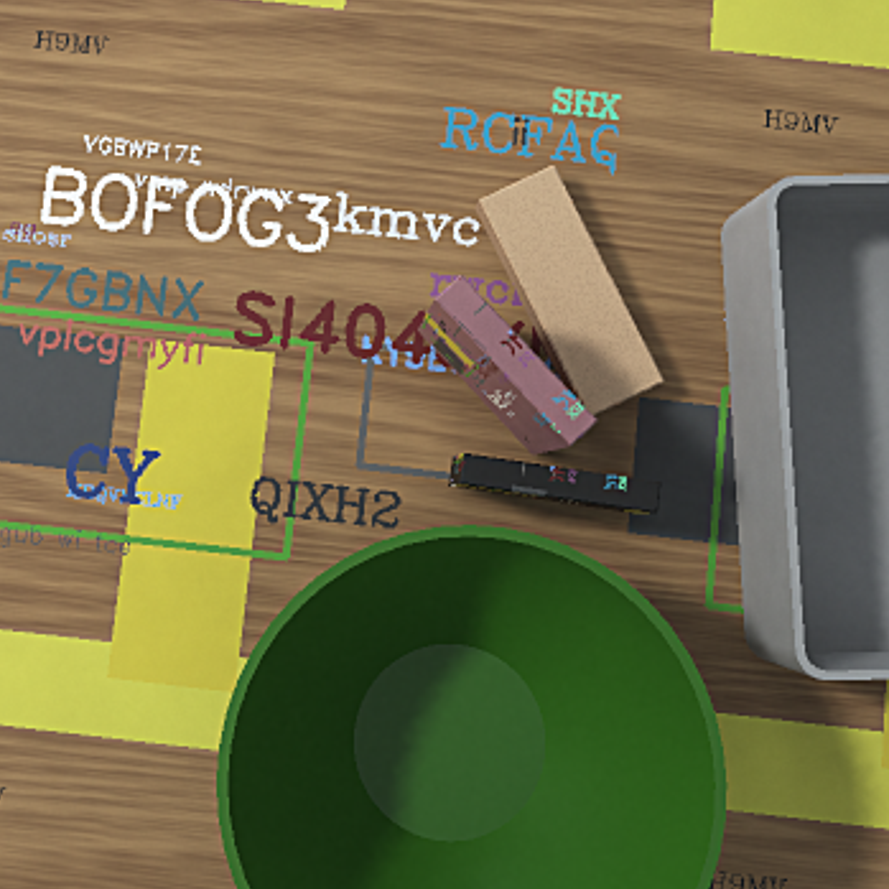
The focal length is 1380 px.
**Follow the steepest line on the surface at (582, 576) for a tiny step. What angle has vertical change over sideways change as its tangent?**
~74 degrees.

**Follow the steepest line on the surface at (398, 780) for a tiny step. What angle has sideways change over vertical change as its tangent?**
~90 degrees.

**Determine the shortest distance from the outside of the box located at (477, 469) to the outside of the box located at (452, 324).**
~0.005 meters.

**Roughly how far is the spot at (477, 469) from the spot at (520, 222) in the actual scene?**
~0.106 meters.

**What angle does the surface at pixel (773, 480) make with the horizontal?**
~89 degrees.

